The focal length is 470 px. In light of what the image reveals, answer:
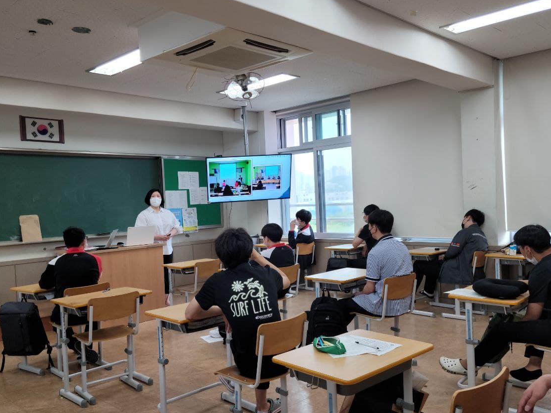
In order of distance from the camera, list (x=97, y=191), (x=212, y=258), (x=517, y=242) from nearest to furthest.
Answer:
(x=517, y=242) < (x=97, y=191) < (x=212, y=258)

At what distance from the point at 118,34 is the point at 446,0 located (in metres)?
2.90

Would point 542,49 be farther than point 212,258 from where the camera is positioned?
No

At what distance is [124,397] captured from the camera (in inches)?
137

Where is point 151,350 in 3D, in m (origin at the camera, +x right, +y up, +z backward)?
(-1.22, -1.42, -4.60)

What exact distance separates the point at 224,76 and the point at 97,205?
11.0ft

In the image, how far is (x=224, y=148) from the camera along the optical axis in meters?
9.08

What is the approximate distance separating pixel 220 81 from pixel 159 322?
4.00m

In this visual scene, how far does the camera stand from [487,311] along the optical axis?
3.14m

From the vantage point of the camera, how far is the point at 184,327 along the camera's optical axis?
112 inches

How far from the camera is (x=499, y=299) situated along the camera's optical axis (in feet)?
10.1

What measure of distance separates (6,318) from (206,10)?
3059mm

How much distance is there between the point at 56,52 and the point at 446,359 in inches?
181

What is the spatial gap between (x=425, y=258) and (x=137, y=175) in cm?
460

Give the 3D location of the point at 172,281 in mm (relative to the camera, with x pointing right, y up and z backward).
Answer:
(-1727, -1261, -7861)

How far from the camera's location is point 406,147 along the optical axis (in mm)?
6898

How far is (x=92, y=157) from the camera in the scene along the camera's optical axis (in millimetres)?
7010

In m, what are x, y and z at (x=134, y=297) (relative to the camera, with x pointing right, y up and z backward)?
(-1.09, -0.70, -3.60)

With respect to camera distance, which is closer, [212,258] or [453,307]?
[453,307]

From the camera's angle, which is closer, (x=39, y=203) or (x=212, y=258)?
(x=39, y=203)

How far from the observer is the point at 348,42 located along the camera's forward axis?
3914 mm

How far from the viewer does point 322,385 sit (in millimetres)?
1900

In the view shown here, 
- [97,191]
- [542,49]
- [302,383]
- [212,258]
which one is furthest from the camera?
[212,258]
